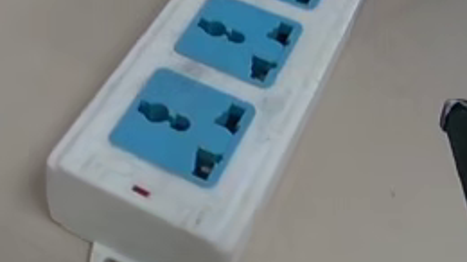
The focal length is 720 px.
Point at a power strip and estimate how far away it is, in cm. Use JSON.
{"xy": [169, 164], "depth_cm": 19.7}
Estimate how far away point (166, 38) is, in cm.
22.9
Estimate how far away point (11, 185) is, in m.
0.232
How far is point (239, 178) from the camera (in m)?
0.195
